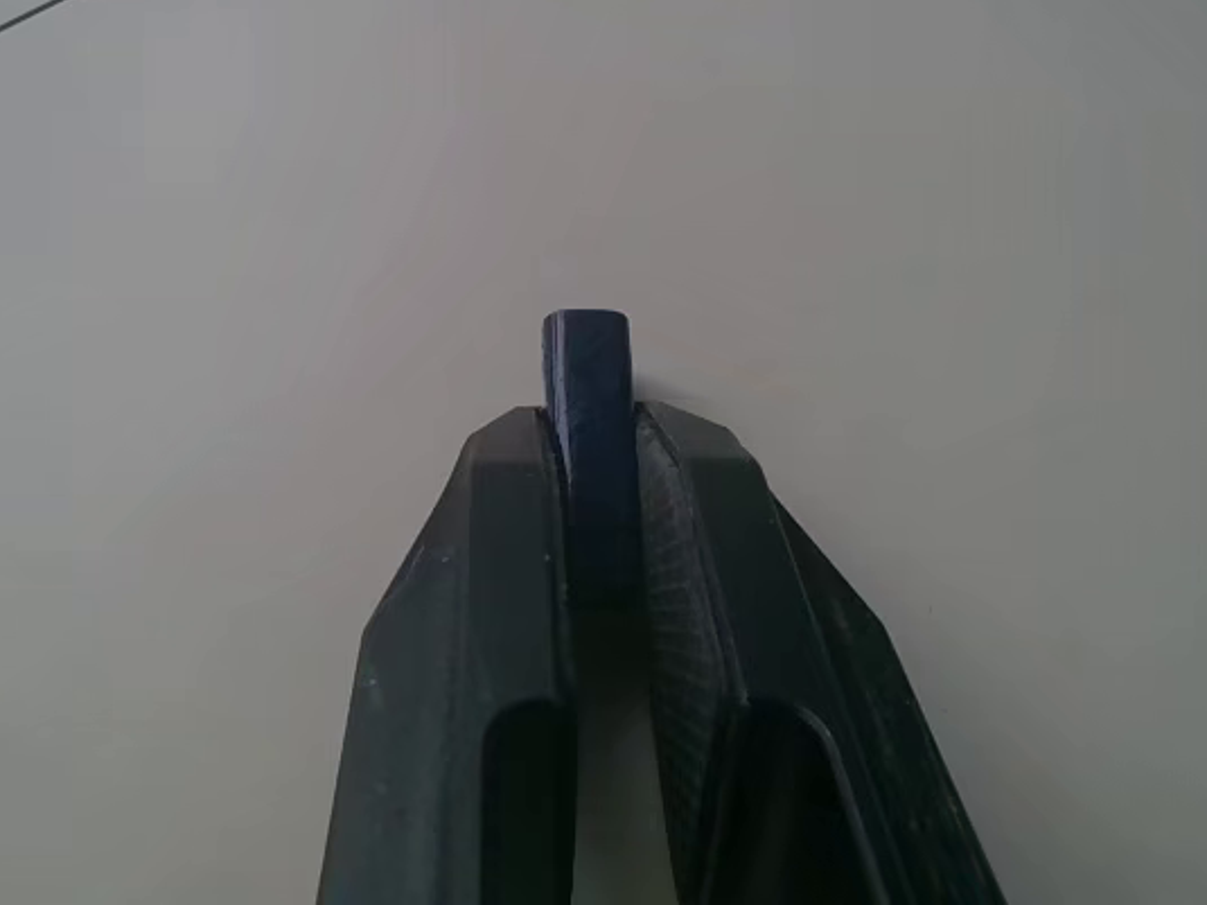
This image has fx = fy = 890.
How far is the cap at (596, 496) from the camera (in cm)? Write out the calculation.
Physical span: about 3.2 cm
Edges: (583, 310), (605, 605)
Span in the image = sqrt((605 - 583)^2 + (605 - 310)^2) = 296 px
Distance = focal length * physical span / span in the image = 890 * 3.2 / 296 = 9.6 cm
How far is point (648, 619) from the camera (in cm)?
8.5
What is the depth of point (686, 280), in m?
0.117
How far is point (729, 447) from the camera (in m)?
0.080
